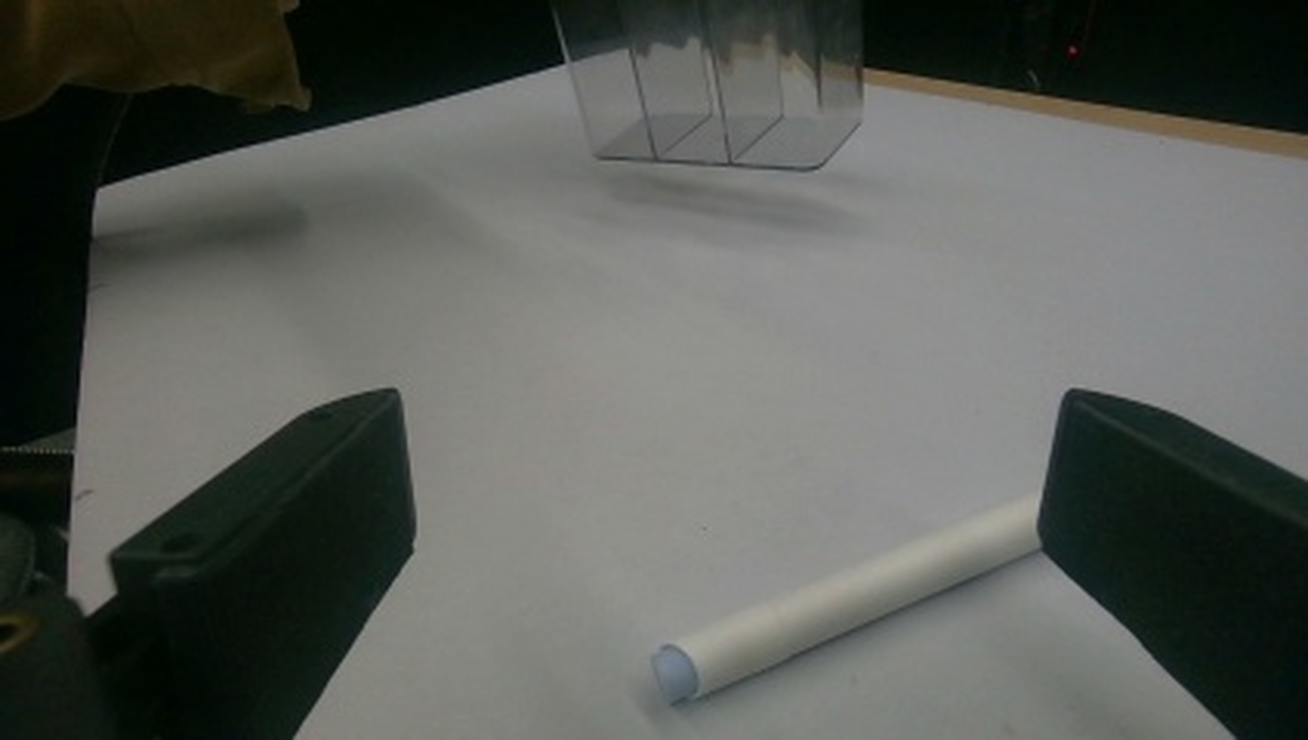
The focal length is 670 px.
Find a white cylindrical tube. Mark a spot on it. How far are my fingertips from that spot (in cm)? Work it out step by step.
Where the fingertips would meet: pixel (706, 408), depth ≈ 11.2 cm
White cylindrical tube: pixel (856, 599), depth ≈ 14.7 cm
Ahead = object depth − fingertip depth = 14.7 − 11.2 = 3.5 cm
Right of the fingertips ≈ 3.6 cm
Down from the fingertips ≈ 4.4 cm
Distance = √(ahead² + right² + down²) = √(3.5² + 3.6² + 4.4²) = 6.7 cm
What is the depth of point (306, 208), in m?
0.417
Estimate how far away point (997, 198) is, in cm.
32.4
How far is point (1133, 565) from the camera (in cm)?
7.9
